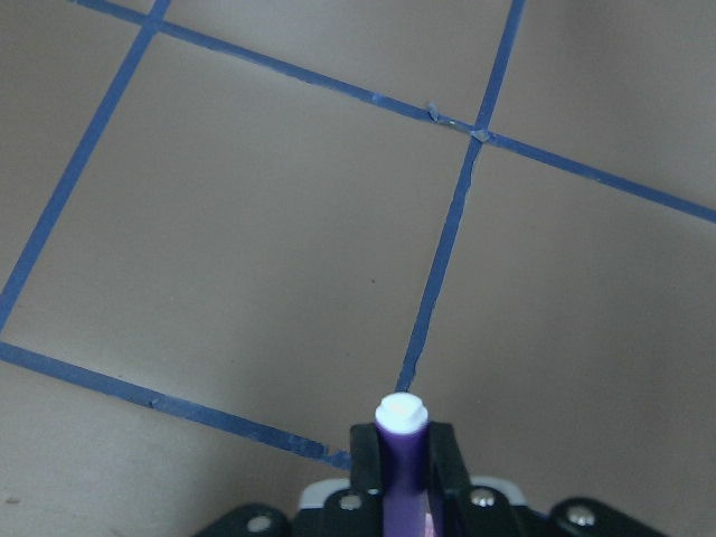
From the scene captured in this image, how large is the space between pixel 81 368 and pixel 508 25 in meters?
0.385

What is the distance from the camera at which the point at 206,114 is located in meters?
0.355

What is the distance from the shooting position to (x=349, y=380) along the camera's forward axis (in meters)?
0.322

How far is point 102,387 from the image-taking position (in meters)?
0.306

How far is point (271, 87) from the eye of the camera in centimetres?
36.5

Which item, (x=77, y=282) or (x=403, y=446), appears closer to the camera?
(x=403, y=446)

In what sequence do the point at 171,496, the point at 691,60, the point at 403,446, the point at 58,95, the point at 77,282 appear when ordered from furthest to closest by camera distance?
the point at 691,60 > the point at 58,95 > the point at 77,282 > the point at 171,496 > the point at 403,446

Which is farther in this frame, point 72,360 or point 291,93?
point 291,93

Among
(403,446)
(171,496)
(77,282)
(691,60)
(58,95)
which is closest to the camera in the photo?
(403,446)

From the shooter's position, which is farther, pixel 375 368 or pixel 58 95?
pixel 58 95

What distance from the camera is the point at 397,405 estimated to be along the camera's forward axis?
151 millimetres

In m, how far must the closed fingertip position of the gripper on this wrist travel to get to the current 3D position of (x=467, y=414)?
0.176

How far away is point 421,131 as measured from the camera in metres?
0.369

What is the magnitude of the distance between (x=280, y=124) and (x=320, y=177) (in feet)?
0.156

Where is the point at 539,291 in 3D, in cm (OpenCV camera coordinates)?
(12.1, 1.4, 35.0)

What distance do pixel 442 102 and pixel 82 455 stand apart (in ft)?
1.071

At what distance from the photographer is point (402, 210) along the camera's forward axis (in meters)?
0.353

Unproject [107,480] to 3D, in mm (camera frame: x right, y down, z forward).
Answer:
(-144, 119, 294)

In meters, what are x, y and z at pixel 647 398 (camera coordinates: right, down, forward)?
(0.188, 0.084, 0.340)

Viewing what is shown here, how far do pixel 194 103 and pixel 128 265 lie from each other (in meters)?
0.120

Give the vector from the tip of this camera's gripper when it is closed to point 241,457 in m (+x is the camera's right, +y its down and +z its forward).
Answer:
(-0.083, 0.052, 0.145)

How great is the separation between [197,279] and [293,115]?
13.1 cm

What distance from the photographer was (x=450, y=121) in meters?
0.372

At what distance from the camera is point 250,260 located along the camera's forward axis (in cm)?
33.4

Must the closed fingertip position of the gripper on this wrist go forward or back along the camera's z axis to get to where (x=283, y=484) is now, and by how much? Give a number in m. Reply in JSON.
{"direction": "forward", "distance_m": 0.143}

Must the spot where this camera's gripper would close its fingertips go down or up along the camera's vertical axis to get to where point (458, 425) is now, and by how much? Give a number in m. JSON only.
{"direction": "down", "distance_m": 0.039}

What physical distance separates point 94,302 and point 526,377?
27.5cm
